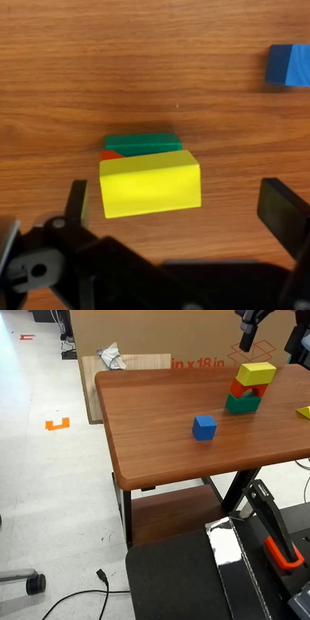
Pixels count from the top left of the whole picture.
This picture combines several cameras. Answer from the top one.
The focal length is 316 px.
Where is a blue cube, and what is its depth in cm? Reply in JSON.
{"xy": [303, 66], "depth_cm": 22.7}
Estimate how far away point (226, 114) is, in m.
0.269
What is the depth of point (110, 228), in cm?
30.1
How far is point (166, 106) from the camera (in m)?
0.264
